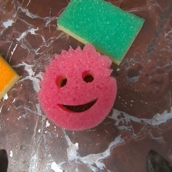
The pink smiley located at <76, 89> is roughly 101 millimeters across.
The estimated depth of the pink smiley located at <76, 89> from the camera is 178 millimeters.
